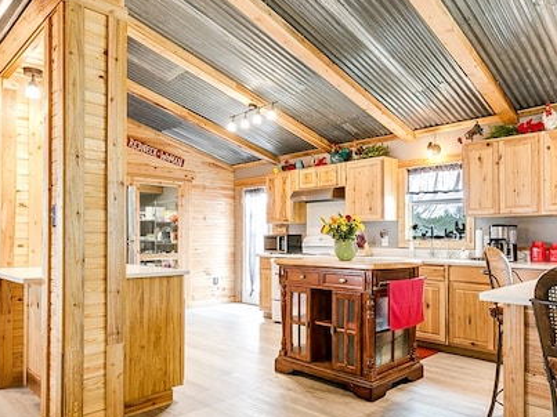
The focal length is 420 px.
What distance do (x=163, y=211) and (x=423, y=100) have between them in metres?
4.92

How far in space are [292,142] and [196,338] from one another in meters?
3.32

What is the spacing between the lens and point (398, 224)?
5648mm

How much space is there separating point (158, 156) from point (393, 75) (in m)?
4.44

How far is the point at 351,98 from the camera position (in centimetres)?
485

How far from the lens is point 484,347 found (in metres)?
3.95

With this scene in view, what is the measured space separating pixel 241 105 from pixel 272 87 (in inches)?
34.1

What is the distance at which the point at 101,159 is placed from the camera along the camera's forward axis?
2682 millimetres

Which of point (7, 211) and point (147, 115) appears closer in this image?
point (7, 211)

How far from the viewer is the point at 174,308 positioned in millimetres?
3284

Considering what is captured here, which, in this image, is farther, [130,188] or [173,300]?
[130,188]

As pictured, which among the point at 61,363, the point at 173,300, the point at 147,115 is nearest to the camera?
the point at 61,363

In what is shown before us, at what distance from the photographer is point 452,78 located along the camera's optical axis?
4270 millimetres

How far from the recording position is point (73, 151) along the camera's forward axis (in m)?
2.57

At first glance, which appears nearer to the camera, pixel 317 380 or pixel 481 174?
pixel 317 380

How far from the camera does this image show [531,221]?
432cm

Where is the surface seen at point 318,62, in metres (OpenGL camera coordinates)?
(0.43, 1.48, -4.39)

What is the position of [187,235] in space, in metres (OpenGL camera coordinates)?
(-1.55, -0.49, -7.68)

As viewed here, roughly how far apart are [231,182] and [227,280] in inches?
73.8

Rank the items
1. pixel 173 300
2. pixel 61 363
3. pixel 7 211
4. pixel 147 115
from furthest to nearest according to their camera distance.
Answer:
1. pixel 147 115
2. pixel 7 211
3. pixel 173 300
4. pixel 61 363

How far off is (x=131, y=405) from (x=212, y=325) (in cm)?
306

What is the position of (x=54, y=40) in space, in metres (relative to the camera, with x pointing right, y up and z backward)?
(-1.32, 1.00, -2.83)

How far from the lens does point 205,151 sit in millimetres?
7944
